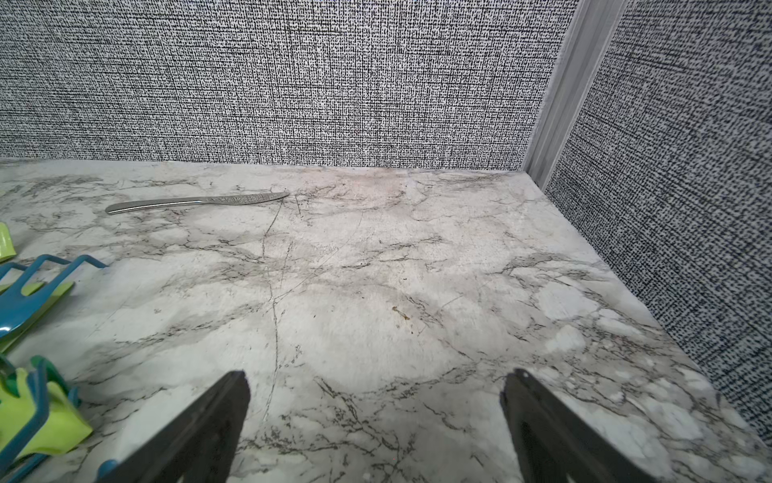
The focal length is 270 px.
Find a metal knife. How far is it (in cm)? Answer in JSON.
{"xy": [197, 201], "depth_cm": 37.7}
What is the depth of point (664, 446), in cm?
17.3
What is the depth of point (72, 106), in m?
0.45
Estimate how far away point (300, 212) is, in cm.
36.2
